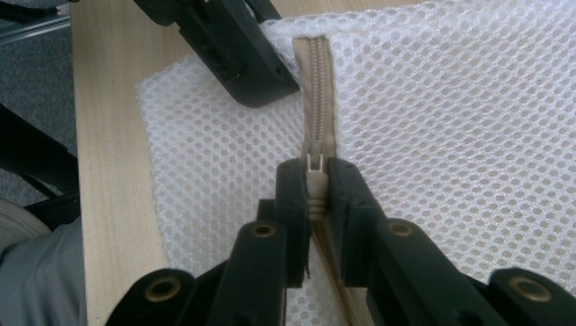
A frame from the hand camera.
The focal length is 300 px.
Which is further off, the spot at 247,303 or the spot at 256,53? Return JSON. -> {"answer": "spot at 256,53"}
Which is further off, the spot at 383,238 or the spot at 124,204? Return JSON. -> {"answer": "spot at 124,204"}
Which is further off, the spot at 219,109 or the spot at 269,211? Return JSON. -> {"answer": "spot at 219,109"}
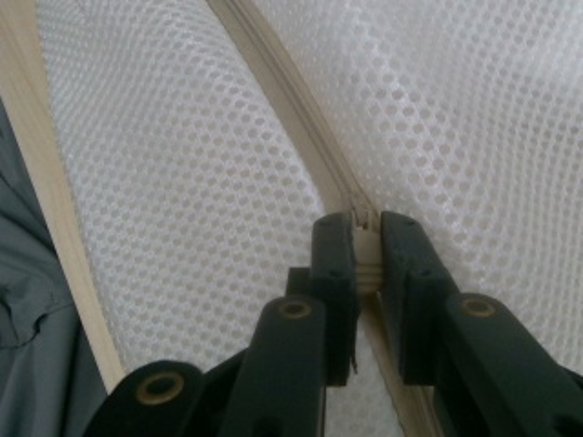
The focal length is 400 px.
Which is further off, the spot at 306,77 or the spot at 419,275? Return JSON. -> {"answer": "spot at 306,77"}
Which is further off, the spot at 361,170 or the spot at 339,345? Return JSON. -> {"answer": "spot at 361,170"}
Which is further off, the spot at 490,264 or the spot at 237,46? Return JSON. -> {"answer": "spot at 237,46"}
